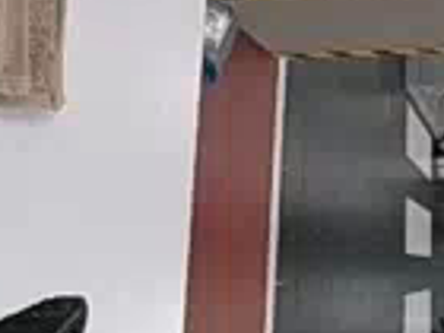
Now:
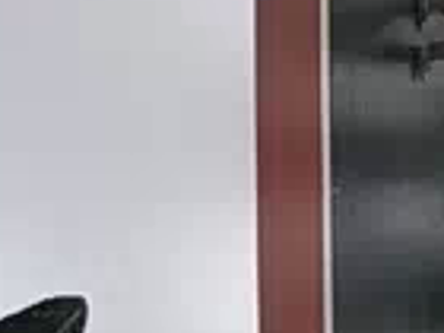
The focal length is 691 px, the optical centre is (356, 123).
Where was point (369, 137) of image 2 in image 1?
[318, 227]
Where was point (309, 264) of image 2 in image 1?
out of view
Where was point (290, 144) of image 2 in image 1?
[236, 233]
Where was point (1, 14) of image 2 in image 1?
out of view
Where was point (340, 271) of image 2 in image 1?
out of view
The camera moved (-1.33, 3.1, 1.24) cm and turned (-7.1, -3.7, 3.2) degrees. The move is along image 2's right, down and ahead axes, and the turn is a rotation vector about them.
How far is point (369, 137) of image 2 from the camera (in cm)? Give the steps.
Match in image 1: (318, 227)
Lens distortion: small
Without the rotation = (318, 227) rotated by (7.1, 3.7, -3.2) degrees = (366, 141)
Parallax in y = 141 − 137 = 4 px, too small to triangulate
Depth by eye ≈ 382.5 cm
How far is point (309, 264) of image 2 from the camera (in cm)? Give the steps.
Match in image 1: out of view, so can't triangulate
Depth by eye ≈ 288.1 cm
